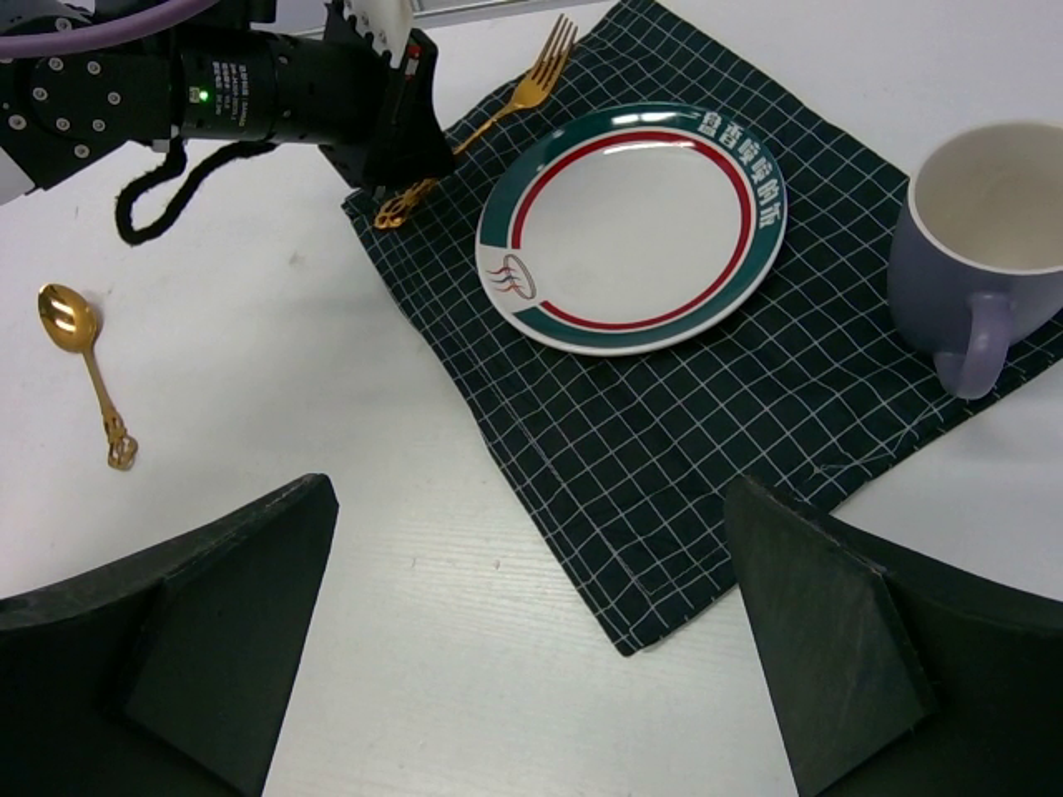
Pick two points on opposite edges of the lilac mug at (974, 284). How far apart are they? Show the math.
Real size ~ 12.1 cm
Edge pixels: (974, 130), (974, 397)
Size in the image = 397 - 130 = 267 px
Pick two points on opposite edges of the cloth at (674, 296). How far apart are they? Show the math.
Real size ~ 29.7 cm
Edge pixels: (482, 433), (876, 154)
Size in the image = sqrt((876 - 482)**2 + (433 - 154)**2) = 483 px
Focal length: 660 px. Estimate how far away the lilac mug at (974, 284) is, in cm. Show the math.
Distance = focal length * real size / size in the image = 660 * 12.1 / 267 = 29.9 cm
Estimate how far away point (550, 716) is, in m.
0.332
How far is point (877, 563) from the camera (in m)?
0.088
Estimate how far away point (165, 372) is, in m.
0.512
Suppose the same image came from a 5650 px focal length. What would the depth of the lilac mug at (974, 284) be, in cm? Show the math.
Distance = focal length * real size / size in the image = 5650 * 12.1 / 267 = 256.0 cm
